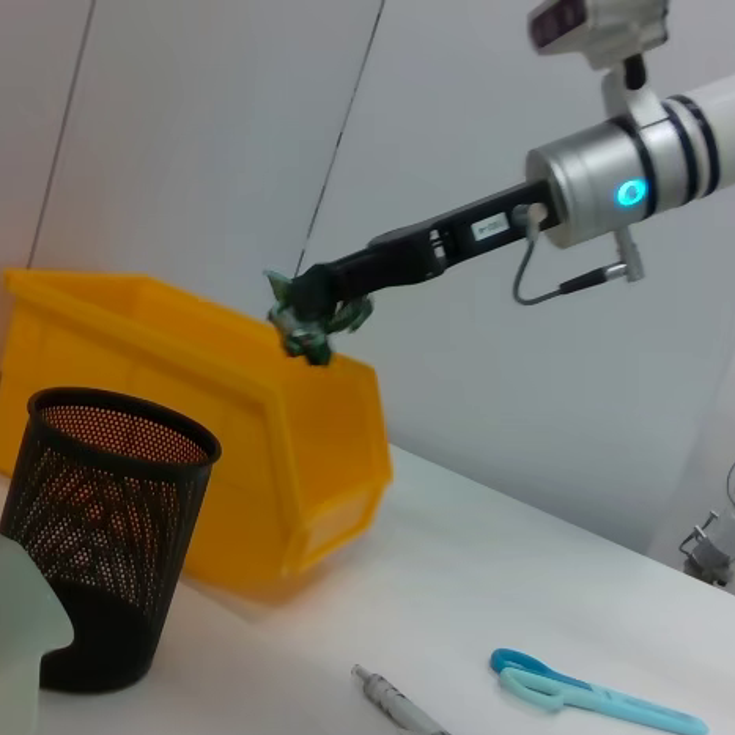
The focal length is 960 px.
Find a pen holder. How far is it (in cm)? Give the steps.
Position in the image: (107, 534)
Opposite edges: (58, 691), (132, 398)
Size in the image = sqrt((132 - 58)^2 + (691 - 398)^2) = 302 px
True size: about 12.8 cm
Depth = focal length * true size / size in the image = 960 * 12.8 / 302 = 40.7 cm
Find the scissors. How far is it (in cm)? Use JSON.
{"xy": [592, 694], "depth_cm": 51.6}
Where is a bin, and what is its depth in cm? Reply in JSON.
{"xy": [268, 472], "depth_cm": 47.7}
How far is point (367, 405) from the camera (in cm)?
58.9
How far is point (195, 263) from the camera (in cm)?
76.6
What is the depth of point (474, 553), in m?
0.691
